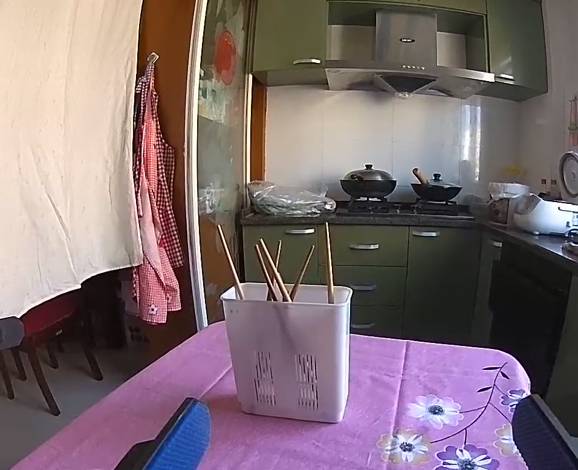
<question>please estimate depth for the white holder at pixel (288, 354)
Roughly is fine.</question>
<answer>I'd say 400mm.</answer>
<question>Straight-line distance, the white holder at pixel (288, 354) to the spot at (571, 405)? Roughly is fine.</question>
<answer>About 1019mm apart.</answer>
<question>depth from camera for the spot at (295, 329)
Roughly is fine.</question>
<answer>391mm.</answer>
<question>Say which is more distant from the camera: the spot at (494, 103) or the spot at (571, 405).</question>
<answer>the spot at (494, 103)</answer>
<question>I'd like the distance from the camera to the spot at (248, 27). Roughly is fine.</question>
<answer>1948mm.</answer>
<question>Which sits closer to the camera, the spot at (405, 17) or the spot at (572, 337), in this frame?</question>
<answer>That's the spot at (572, 337).</answer>
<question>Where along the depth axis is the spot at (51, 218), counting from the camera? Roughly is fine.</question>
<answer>The camera is 1011mm from the spot at (51, 218).</answer>
